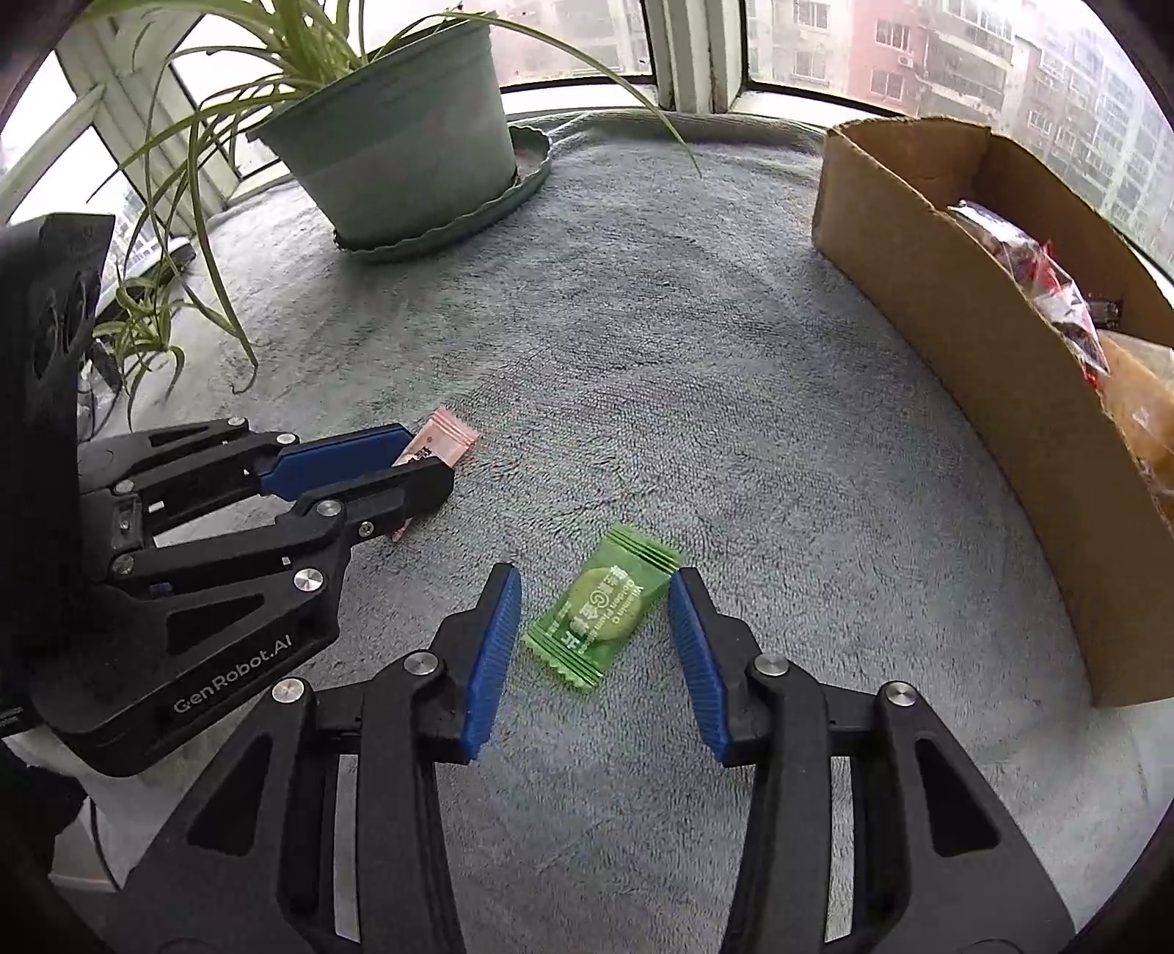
Suppose the frame gets spun around a half turn. Would the potted spider plant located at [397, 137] then be to the left or right of the green packet located at [621, 581]?
(A) right
(B) left
=> A
Should a gripper that must stay clear of the green packet located at [621, 581] avoid moving left from the potted spider plant, as seen by the camera?
(A) yes
(B) no
=> B
Sorting by position in the frame with the lowest in the image listed first, which of the potted spider plant or the green packet located at [621, 581] comes first?
(A) the green packet
(B) the potted spider plant
=> A
Bucketing x into two bins where bin 0 is the left half, which does the part of the shallow cardboard box located at [890, 177] fall in, column 0 or column 1?
(A) column 1
(B) column 0
=> A
